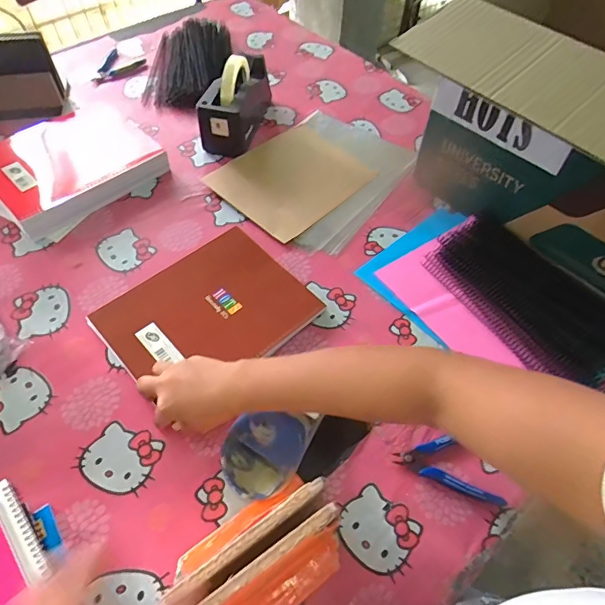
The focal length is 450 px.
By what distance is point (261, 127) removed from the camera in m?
0.863

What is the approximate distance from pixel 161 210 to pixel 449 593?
2.127 feet

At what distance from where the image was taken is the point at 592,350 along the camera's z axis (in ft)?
1.944

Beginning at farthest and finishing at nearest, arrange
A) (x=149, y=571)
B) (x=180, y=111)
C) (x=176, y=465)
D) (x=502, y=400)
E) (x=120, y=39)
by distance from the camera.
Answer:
(x=120, y=39) → (x=180, y=111) → (x=176, y=465) → (x=149, y=571) → (x=502, y=400)

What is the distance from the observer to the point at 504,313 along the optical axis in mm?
624

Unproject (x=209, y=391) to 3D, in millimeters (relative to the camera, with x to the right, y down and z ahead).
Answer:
(-91, 87, 444)

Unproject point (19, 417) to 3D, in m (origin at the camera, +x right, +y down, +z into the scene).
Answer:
(-0.333, 0.136, 0.532)

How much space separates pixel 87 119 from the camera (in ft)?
2.798

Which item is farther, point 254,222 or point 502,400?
point 254,222

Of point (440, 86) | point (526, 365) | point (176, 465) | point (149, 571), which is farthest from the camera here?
point (440, 86)

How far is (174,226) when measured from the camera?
0.717m

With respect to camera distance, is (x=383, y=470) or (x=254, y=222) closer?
(x=383, y=470)

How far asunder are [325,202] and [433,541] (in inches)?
19.80

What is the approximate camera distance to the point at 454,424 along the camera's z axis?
0.351m

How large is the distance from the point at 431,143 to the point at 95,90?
2.298 feet

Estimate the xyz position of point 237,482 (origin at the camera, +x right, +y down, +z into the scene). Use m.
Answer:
(-0.071, 0.195, 0.489)

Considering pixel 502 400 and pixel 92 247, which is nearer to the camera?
pixel 502 400

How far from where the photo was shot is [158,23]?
111.0 centimetres

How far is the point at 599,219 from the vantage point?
0.583 metres

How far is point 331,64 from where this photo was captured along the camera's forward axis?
1.036 metres

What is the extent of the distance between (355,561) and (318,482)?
12.7 centimetres

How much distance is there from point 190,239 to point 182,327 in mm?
168

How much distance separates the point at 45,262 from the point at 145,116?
1.259ft
